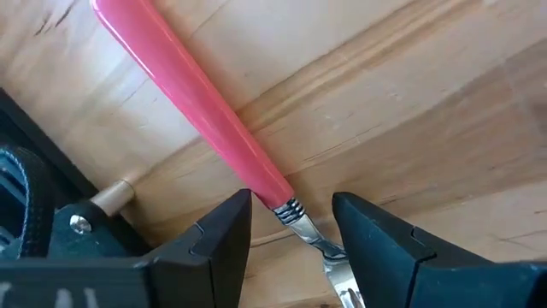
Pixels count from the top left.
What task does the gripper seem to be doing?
It seems to be picking up or putting down a utensil with a pink handle.
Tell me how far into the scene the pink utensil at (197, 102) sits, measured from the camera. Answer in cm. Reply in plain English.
9.0cm, roughly.
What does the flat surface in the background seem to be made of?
It seems to be made of wood.
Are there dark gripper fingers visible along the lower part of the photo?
Yes, two dark gripper fingers are visible there.
